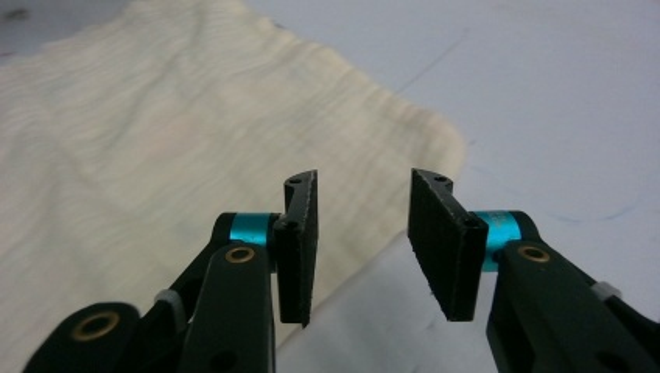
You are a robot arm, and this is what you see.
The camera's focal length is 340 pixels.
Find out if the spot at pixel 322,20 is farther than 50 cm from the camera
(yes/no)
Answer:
no
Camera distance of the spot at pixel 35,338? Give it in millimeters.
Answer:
Close to 143 mm.
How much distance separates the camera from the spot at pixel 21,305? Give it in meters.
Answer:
It's 0.151 m away.
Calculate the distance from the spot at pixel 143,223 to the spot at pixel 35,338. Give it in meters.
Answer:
Close to 0.062 m.
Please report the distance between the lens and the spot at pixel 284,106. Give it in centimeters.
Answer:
It's about 20.4 cm away.
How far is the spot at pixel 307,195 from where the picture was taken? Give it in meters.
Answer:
Around 0.087 m.
